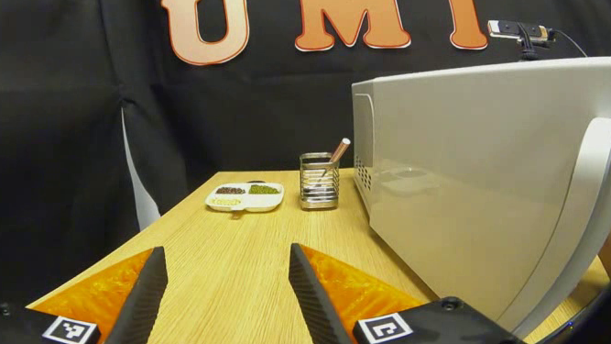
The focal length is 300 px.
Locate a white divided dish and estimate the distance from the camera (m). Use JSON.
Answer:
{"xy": [245, 196], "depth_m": 0.649}

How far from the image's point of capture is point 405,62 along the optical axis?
0.815 meters

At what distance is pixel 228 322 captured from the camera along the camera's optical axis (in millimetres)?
273

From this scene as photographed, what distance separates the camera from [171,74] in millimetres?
830

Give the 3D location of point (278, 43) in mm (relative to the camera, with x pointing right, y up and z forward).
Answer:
(-63, 430, 796)

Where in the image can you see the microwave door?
[586,205]

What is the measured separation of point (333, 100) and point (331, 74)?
87 mm

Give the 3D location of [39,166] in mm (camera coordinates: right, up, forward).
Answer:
(-647, -16, 510)

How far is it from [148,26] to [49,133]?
0.547 meters

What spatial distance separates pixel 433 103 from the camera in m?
0.284

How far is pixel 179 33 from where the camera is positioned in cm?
76.8

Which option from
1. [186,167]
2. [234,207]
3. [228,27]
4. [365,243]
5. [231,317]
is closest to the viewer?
[231,317]

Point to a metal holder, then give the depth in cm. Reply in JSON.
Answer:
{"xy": [319, 180], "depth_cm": 61.4}

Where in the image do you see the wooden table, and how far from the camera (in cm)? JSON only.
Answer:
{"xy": [231, 342], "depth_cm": 24.1}

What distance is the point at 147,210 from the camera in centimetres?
100.0

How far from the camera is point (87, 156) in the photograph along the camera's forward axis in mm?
685

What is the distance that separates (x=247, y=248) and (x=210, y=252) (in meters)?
0.059

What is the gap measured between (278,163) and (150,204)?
535 mm

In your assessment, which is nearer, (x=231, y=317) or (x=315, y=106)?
(x=231, y=317)

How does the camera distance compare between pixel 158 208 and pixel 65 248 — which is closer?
pixel 65 248

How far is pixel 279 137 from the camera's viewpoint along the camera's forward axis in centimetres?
90.7
